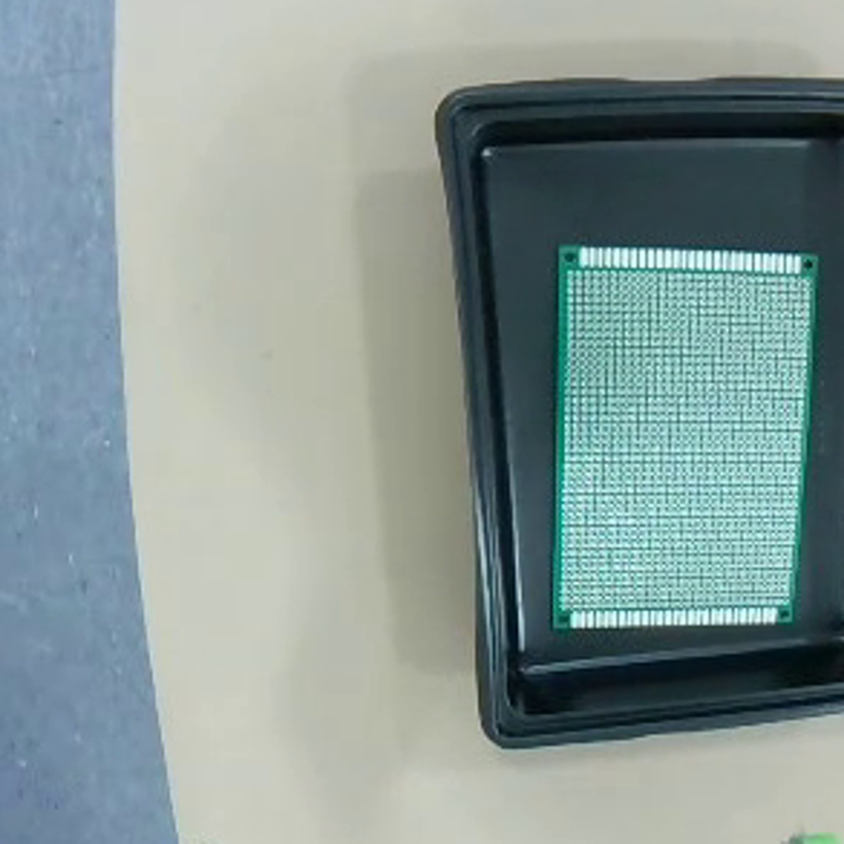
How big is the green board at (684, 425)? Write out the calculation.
Physical size ≈ 11.8 cm
Endpoints: (681, 626), (688, 251)
Size in the image = √((688 - 681)² + (626 - 251)²) = 375 px
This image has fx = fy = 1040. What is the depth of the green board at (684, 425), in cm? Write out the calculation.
Depth = focal length · physical size / size in the image = 1040 · 11.8 / 375 = 32.7 cm
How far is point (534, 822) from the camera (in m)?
0.354
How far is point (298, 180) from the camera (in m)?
0.287
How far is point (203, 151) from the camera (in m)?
0.282
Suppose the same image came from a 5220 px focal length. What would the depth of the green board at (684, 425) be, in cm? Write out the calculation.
Depth = focal length · physical size / size in the image = 5220 · 11.8 / 375 = 164.3 cm
